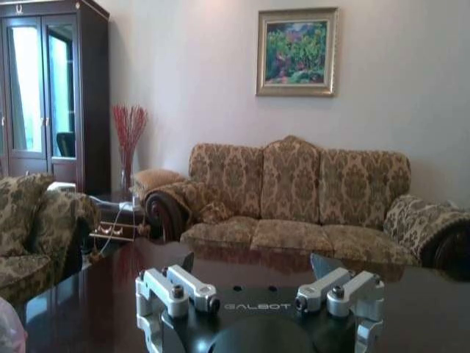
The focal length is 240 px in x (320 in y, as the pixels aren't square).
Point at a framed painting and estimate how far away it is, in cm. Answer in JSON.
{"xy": [297, 40], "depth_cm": 246.3}
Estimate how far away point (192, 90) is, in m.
2.73
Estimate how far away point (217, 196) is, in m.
2.34
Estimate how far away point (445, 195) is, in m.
2.28
